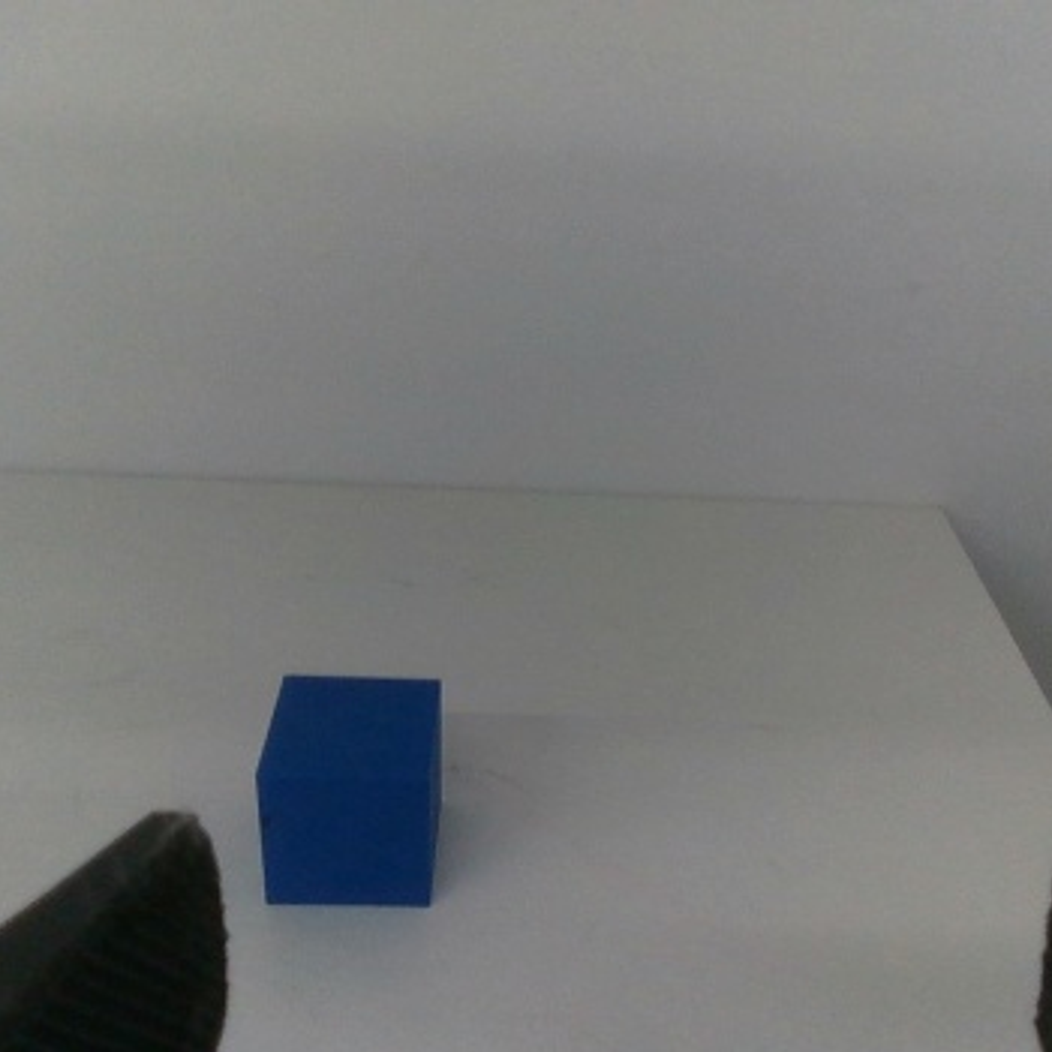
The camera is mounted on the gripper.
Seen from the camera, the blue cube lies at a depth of 39.5 centimetres.
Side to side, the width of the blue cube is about 5.2 centimetres.
